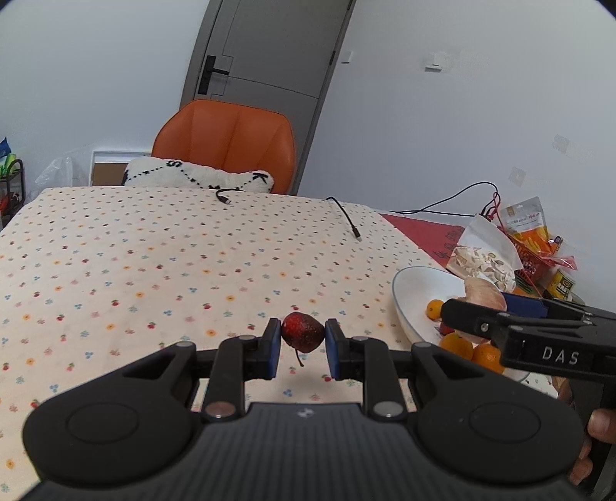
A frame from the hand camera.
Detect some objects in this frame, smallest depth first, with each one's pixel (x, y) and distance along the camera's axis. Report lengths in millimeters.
orange fruit: [487, 355], 234 mm
orange fruit: [452, 342], 249 mm
orange fruit: [433, 308], 320 mm
white bowl: [413, 287], 346 mm
red basket: [534, 267], 597 mm
orange snack bag: [525, 220], 672 mm
black and white cushion: [150, 172], 734 mm
orange leather chair: [229, 137], 888 mm
gray door: [278, 56], 1410 mm

